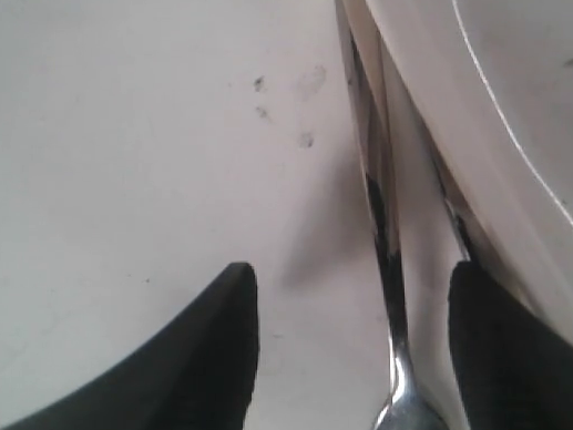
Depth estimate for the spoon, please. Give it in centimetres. 13.3 centimetres.
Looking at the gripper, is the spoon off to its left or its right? Right.
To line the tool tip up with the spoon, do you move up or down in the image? Down.
